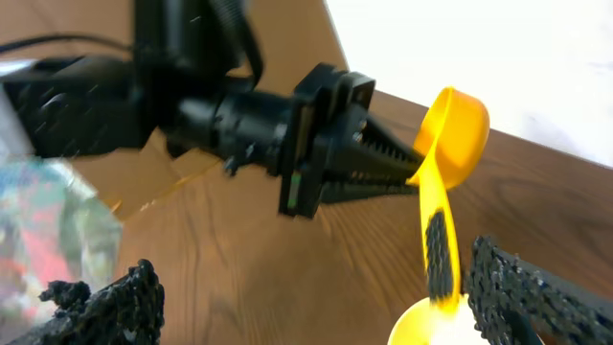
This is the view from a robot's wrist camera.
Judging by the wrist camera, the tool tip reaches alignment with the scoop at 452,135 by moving up.
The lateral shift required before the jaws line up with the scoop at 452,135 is 8 cm right.
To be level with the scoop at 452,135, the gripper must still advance 9 cm.
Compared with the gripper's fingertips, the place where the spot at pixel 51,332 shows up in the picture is lower.
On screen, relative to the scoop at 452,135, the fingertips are lower.
